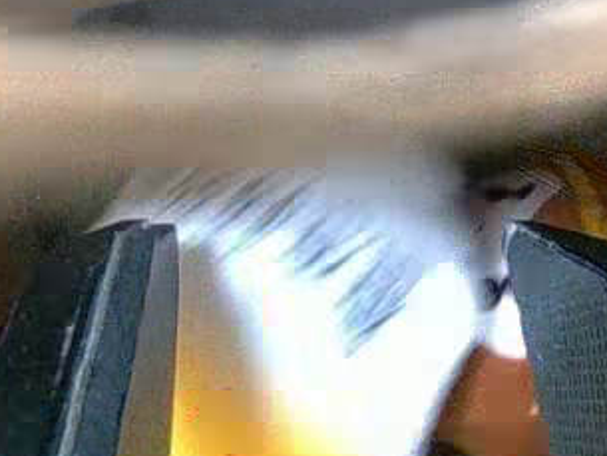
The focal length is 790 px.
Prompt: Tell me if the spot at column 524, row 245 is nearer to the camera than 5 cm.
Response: No.

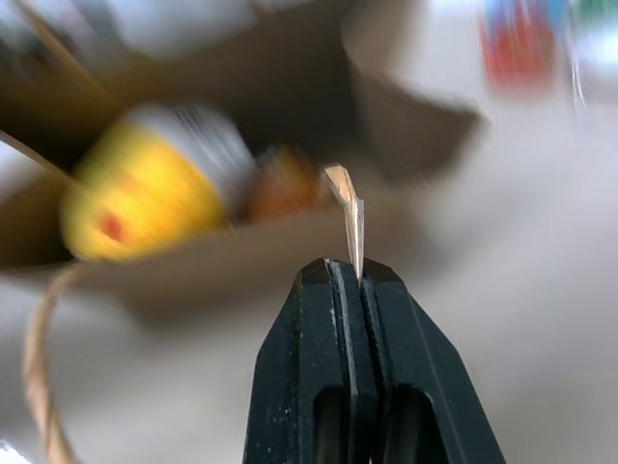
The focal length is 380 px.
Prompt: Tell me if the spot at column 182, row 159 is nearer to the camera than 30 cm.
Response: Yes.

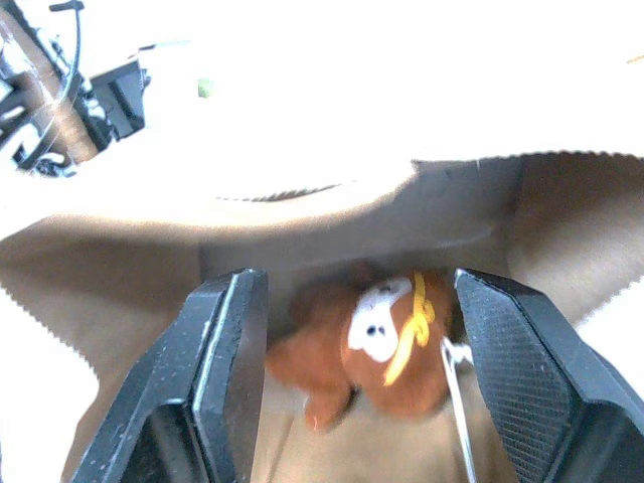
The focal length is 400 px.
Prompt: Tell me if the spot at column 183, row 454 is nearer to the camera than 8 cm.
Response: Yes.

